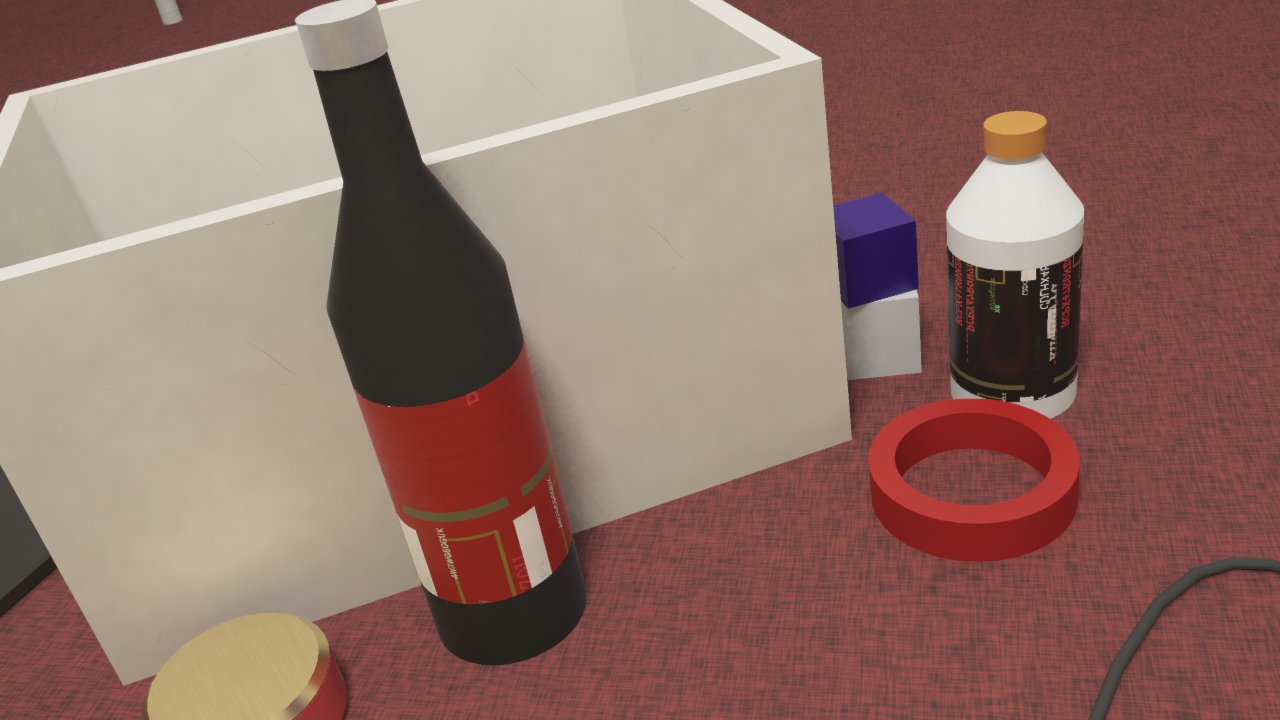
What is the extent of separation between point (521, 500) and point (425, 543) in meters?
0.048

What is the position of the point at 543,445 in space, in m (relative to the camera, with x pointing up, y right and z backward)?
(-0.038, -0.043, -0.533)

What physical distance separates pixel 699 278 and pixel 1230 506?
279mm

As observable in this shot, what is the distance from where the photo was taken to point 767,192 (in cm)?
57.5

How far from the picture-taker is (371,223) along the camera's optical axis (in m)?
0.460

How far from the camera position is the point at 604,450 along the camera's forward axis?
617 mm

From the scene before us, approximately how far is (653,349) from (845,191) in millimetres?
392

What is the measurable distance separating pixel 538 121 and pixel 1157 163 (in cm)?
46.1

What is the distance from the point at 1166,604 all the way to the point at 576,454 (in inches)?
11.22

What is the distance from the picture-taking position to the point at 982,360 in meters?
0.642

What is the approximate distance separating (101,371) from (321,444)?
4.01 inches

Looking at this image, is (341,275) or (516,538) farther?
(516,538)

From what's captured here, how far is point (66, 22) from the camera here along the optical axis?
190.4cm

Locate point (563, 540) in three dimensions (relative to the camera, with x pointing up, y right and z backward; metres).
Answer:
(-0.084, -0.036, -0.557)

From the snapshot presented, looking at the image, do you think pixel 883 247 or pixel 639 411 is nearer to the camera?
pixel 639 411

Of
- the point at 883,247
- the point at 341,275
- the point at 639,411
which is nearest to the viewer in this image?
the point at 341,275

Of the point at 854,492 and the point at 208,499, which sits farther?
the point at 854,492

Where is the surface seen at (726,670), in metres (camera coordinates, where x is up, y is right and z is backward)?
(-0.140, 0.039, -0.538)

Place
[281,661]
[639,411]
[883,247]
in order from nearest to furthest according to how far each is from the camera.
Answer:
[281,661] → [639,411] → [883,247]

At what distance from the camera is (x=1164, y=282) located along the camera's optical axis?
0.751 m

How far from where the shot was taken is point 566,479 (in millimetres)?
618

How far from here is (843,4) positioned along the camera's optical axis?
133.8 cm

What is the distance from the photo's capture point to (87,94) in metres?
0.727
